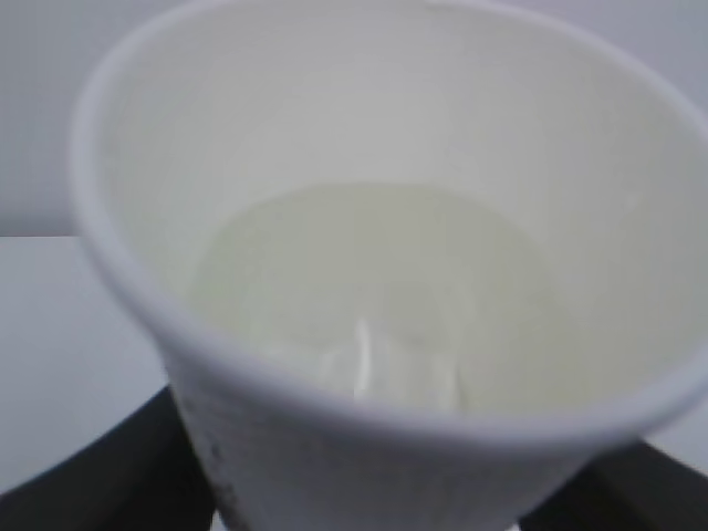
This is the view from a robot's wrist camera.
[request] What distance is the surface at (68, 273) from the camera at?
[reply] 333 millimeters.
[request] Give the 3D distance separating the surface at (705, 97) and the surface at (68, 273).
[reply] 404 millimeters.
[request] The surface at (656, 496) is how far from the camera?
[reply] 67 millimeters.
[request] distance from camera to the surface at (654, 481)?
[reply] 69 millimeters.
